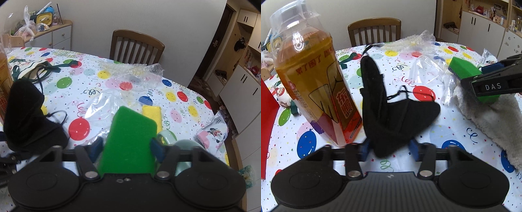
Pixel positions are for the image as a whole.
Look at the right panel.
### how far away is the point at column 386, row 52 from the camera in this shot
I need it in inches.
About 13.8 inches from the camera.

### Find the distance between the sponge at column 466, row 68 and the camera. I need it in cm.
16.7 centimetres.

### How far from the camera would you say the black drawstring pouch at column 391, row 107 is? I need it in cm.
The black drawstring pouch at column 391, row 107 sits about 19.7 centimetres away.

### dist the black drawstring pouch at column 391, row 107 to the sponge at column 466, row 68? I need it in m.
About 0.145 metres.

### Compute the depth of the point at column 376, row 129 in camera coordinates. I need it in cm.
Looks like 12.6 centimetres.

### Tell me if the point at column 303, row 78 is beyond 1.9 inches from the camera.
Yep.

